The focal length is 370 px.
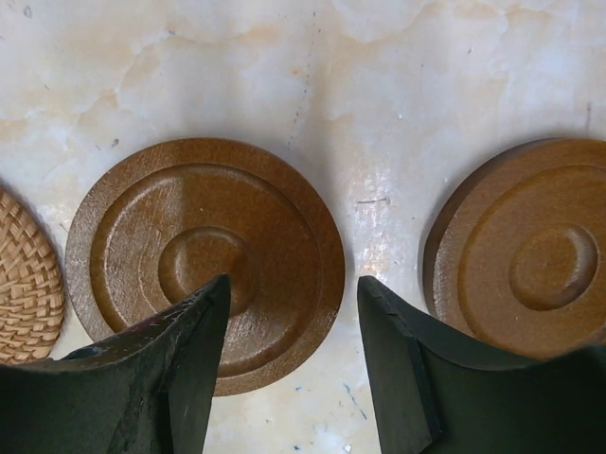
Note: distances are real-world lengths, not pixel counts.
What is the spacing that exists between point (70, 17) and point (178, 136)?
54 millimetres

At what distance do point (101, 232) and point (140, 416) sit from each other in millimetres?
95

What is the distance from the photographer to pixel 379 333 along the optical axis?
108 millimetres

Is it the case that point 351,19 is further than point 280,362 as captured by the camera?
No

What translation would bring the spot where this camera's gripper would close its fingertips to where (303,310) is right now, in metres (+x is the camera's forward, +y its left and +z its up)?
(0.006, -0.004, -0.014)

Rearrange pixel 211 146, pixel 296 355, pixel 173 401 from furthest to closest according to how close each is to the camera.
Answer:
pixel 296 355 → pixel 211 146 → pixel 173 401

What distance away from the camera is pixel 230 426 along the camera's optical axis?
0.588 feet

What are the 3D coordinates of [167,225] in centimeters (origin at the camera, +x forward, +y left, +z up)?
(14.3, 5.2, 0.2)

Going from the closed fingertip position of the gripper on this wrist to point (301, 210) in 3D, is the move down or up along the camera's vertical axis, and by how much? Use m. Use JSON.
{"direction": "up", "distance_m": 0.028}

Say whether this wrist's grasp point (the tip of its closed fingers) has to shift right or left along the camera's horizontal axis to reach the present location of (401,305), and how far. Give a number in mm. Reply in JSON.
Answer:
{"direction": "right", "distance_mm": 31}

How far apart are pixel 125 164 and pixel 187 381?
8.3 centimetres

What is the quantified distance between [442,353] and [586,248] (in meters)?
0.135

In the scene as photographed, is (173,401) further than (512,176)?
No

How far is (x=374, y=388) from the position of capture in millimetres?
117

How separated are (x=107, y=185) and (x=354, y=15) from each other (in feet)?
0.363

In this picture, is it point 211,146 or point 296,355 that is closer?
point 211,146

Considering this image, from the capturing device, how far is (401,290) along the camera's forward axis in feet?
0.548

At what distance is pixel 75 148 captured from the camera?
14.2 cm

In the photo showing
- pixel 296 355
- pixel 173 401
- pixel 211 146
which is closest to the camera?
pixel 173 401

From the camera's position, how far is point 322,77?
0.464ft

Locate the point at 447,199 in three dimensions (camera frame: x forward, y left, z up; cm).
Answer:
(15.7, -6.1, 1.3)

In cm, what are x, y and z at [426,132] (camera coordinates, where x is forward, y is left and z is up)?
(15.0, -5.0, 3.9)

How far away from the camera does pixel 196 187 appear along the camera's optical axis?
14.0 cm

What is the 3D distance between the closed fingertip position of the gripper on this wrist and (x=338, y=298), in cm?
2.1

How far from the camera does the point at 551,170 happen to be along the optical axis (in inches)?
5.78

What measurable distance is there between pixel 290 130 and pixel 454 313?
0.104m

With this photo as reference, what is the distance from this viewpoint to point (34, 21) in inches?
5.11
